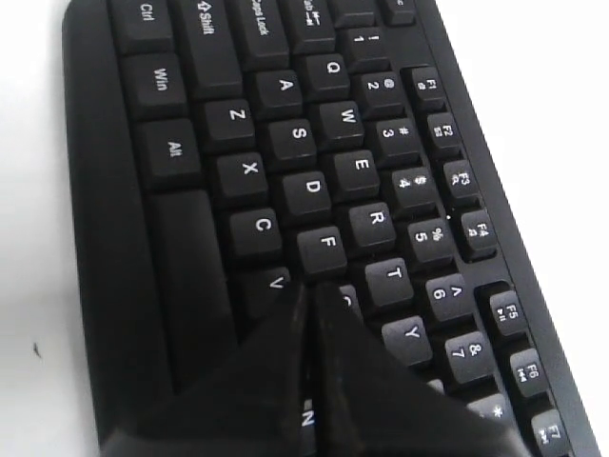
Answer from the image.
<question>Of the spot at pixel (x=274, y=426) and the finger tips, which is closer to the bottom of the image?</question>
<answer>the spot at pixel (x=274, y=426)</answer>
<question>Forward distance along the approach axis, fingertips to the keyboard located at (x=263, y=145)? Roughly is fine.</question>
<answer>2 in</answer>
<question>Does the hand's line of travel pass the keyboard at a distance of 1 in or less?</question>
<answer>no</answer>
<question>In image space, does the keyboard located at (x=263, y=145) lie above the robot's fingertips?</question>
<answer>yes</answer>
